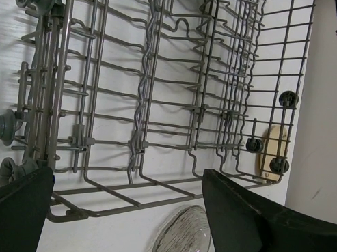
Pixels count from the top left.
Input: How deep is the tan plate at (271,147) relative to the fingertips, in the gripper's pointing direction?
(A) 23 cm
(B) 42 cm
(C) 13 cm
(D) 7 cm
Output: A
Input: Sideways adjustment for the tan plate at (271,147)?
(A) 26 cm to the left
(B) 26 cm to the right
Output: B
